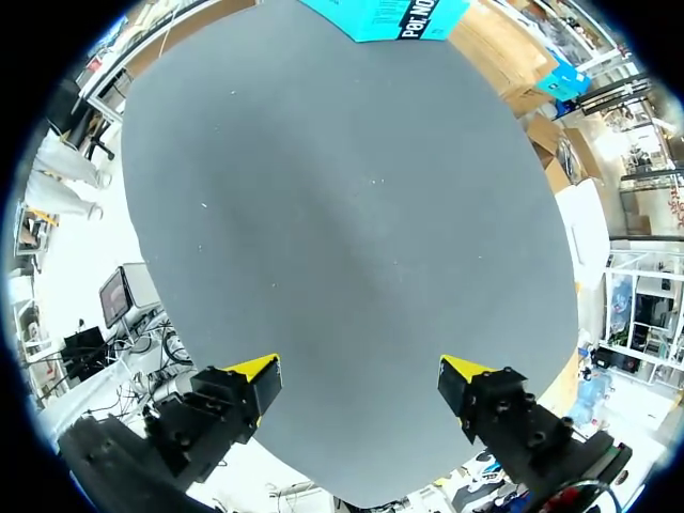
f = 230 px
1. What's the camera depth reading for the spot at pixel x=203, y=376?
6.1 centimetres
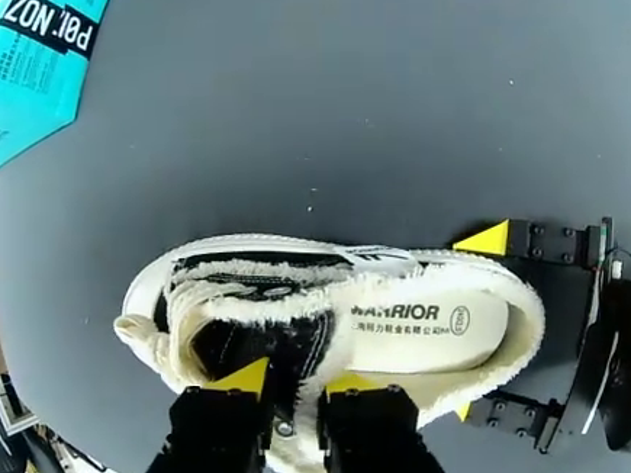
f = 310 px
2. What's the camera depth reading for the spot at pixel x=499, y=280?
12.9 centimetres
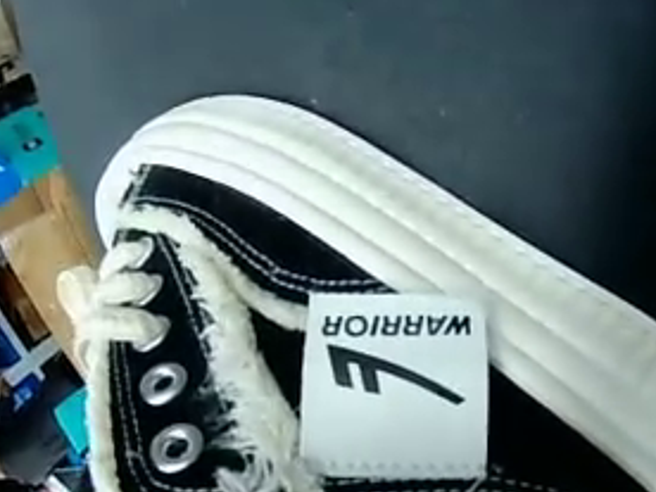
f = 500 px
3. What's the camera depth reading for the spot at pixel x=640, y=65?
7.3 centimetres
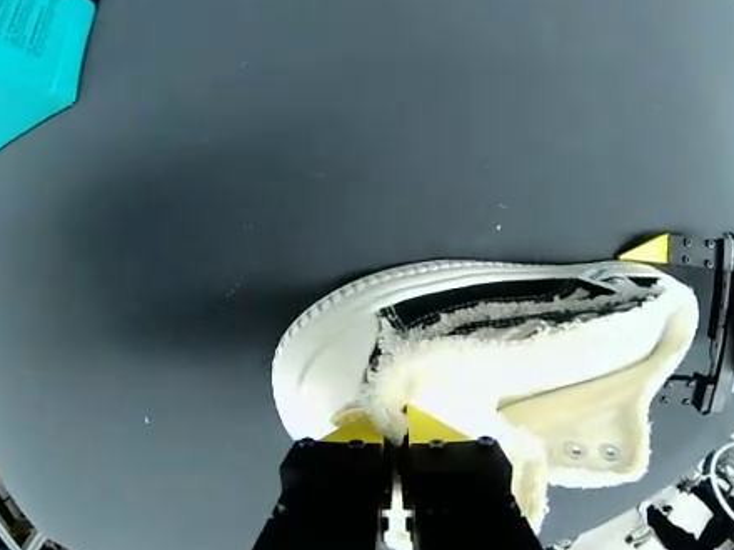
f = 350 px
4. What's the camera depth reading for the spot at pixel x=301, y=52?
16.7 centimetres
